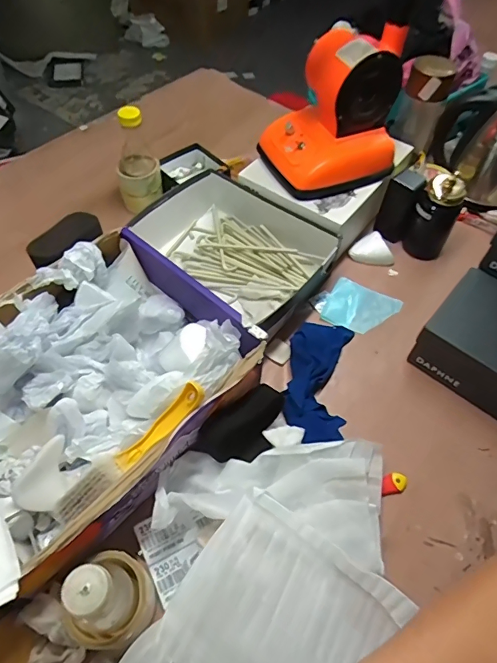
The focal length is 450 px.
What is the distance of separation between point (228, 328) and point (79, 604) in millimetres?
335

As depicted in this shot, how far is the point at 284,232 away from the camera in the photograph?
860 mm

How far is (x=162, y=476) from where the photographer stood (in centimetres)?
56.7

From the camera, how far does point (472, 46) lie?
93.3cm

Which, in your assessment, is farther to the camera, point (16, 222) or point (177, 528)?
point (16, 222)

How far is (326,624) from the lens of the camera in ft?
1.501

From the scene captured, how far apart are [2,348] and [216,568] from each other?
34.4 cm

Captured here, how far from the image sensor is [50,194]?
891 millimetres

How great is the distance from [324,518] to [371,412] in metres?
0.193

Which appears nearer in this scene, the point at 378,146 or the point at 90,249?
the point at 90,249

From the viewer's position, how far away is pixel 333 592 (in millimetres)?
469

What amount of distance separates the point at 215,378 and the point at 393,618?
31.8 cm

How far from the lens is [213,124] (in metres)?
1.095

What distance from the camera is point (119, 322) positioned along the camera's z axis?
24.64 inches

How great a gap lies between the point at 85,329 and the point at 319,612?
42.9cm

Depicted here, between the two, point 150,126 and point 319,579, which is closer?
point 319,579

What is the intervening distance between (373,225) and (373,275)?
10.0cm

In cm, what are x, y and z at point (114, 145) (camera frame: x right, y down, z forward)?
(-25.5, -35.4, 85.0)

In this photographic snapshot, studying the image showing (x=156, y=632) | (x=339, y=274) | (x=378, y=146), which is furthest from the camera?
(x=339, y=274)

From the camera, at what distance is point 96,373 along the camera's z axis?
0.581m

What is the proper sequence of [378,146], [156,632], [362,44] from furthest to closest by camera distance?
[378,146], [362,44], [156,632]

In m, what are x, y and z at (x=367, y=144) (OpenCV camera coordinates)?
(0.205, -0.324, 0.772)

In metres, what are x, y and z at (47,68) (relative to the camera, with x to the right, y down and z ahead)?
(-1.055, -1.380, 2.344)
